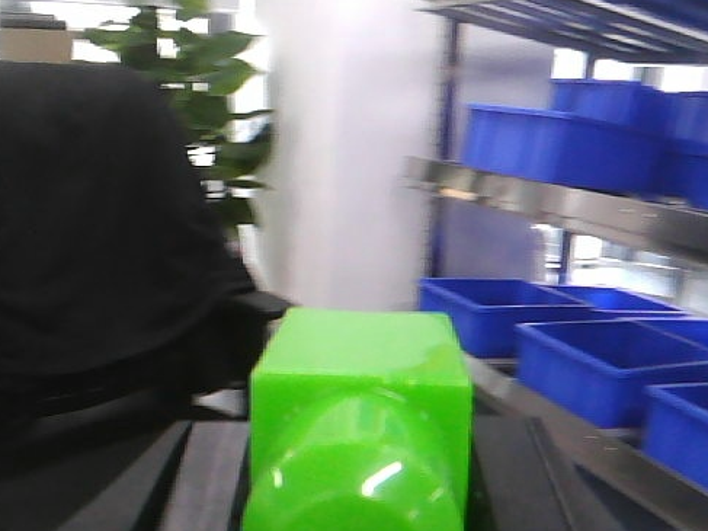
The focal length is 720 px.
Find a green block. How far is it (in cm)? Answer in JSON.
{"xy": [358, 381], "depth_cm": 9.4}
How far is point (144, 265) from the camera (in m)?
1.50
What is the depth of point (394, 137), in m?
2.42
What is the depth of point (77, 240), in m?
1.42
